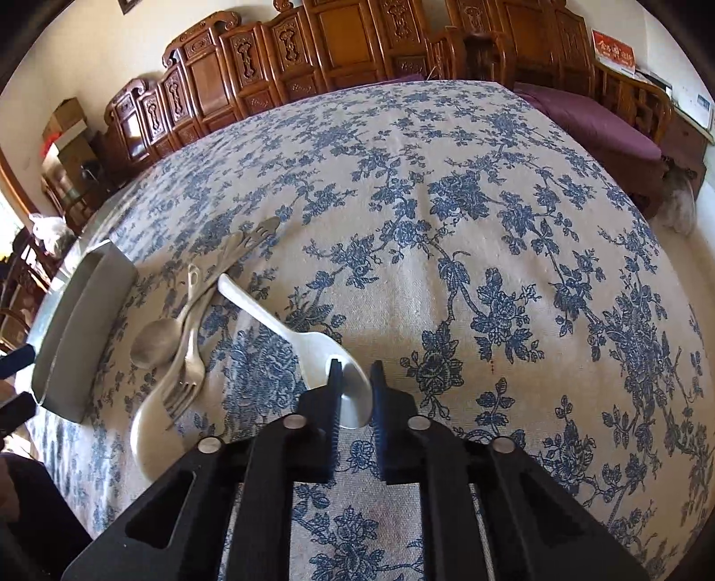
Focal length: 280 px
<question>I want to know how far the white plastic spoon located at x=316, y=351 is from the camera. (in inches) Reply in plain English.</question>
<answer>The white plastic spoon located at x=316, y=351 has a depth from the camera of 5.5 in.</answer>
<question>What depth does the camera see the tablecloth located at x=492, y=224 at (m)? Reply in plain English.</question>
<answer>The estimated depth of the tablecloth located at x=492, y=224 from the camera is 0.168 m.</answer>
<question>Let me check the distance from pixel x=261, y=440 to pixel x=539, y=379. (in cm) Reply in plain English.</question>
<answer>Pixel x=261, y=440 and pixel x=539, y=379 are 12.3 cm apart.</answer>
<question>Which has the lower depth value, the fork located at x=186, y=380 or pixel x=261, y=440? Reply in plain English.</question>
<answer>Checking the fork located at x=186, y=380 against pixel x=261, y=440, the one with less depth is pixel x=261, y=440.</answer>
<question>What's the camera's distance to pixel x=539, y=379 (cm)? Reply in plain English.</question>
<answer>In this image, the depth of pixel x=539, y=379 is roughly 10.8 cm.</answer>
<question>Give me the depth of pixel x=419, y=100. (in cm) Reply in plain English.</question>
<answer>From the viewpoint of this photo, pixel x=419, y=100 is 34.6 cm away.</answer>
